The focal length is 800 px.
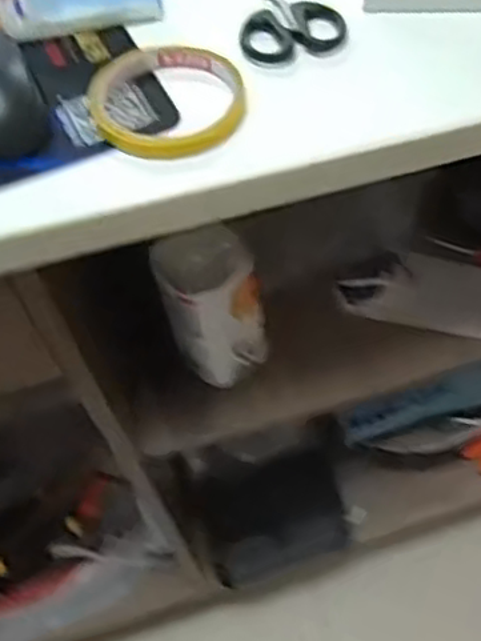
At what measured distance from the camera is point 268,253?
2.670ft

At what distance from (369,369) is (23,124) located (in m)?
0.43

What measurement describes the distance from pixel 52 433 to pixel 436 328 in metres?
0.47

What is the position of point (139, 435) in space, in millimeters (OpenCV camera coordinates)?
(-87, 103, 740)

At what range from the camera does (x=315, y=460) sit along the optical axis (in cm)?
97.2

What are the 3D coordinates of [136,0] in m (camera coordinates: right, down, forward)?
(-0.062, -0.201, 0.526)

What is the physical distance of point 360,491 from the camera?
101.9 centimetres

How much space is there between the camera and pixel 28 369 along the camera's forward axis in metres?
0.58

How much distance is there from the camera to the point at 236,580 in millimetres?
979

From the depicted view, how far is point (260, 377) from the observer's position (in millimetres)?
785

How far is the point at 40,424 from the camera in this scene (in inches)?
38.41

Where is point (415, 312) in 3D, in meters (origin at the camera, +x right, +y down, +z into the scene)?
(0.176, -0.008, 0.788)

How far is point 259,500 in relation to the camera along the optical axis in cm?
93.3

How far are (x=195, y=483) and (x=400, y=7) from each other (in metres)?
0.59

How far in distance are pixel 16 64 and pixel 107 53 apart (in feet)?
0.19

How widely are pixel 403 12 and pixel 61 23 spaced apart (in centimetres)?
21.6

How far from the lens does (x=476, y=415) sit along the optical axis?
3.162 feet

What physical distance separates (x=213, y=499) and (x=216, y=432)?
0.635 ft
